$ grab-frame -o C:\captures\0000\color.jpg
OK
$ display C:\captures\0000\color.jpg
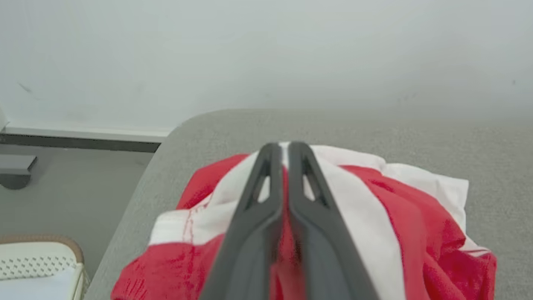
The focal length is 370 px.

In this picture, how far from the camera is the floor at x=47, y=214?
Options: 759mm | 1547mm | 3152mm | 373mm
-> 759mm
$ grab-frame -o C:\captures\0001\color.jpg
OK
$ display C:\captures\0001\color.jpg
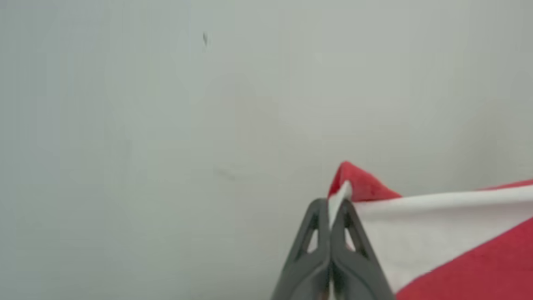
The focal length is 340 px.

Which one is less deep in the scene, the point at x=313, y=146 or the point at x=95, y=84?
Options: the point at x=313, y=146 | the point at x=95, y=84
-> the point at x=95, y=84
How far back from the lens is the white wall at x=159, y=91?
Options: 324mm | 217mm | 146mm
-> 324mm
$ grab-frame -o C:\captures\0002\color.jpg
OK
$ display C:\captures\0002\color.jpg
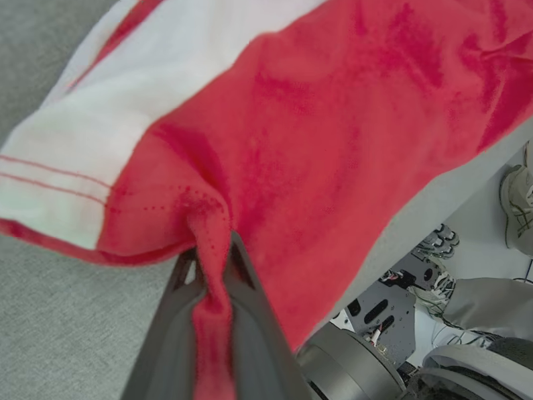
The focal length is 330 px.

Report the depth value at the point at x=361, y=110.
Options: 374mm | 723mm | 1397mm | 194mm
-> 194mm
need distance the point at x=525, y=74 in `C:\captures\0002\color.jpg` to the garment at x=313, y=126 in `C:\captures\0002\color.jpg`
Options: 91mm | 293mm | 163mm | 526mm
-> 163mm
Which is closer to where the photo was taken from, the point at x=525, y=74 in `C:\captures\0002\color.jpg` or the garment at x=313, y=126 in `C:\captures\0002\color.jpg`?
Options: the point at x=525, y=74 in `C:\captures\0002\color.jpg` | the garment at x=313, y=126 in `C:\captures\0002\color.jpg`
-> the garment at x=313, y=126 in `C:\captures\0002\color.jpg`
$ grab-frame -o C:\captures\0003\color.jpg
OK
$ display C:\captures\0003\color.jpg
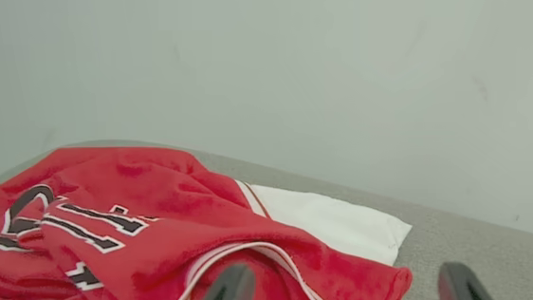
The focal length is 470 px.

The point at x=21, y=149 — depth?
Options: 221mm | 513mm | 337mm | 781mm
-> 781mm
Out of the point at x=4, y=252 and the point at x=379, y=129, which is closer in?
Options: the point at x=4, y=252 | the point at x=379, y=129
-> the point at x=4, y=252
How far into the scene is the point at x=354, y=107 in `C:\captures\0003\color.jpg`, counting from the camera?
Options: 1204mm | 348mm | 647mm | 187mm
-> 647mm
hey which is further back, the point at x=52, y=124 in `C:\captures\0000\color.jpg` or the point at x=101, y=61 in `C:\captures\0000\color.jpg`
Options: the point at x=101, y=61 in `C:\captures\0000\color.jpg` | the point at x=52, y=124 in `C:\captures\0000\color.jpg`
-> the point at x=52, y=124 in `C:\captures\0000\color.jpg`
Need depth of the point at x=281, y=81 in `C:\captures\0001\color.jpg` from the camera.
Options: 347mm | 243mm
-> 347mm
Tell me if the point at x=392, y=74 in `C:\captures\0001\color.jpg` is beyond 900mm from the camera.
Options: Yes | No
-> No
